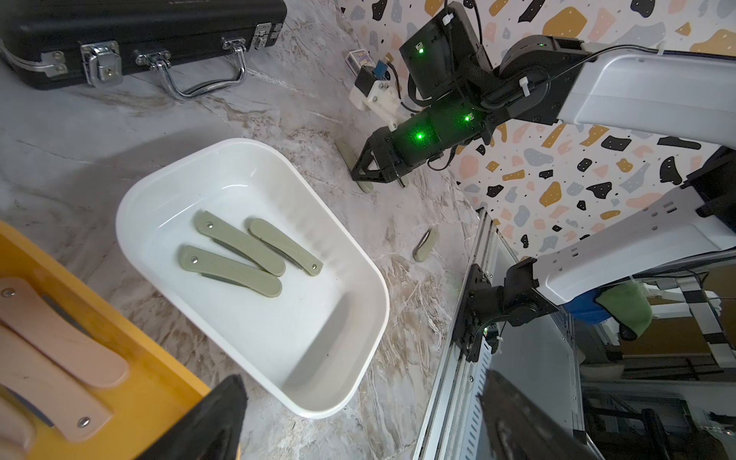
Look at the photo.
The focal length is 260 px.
Operator: how far ahead of the gripper tips is the black case at (139,35) along its axis
Answer in centimeters. Roughly is fine.
Robot: 22 cm
Operator: how far ahead of the gripper tips is the gripped knife at (345,153) along its axis
Answer in centimeters. Roughly is fine.
Robot: 39 cm
Operator: What left-right and up-down translation of the end effector aligns it with the gripped knife at (345,153), leaving depth alone? Answer in centimeters. Roughly is fine.
Robot: 3 cm to the left and 1 cm up
Operator: left/right distance from the fingertips to the black case at (139,35)
Answer in centimeters. Roughly is fine.
Robot: 20 cm to the left
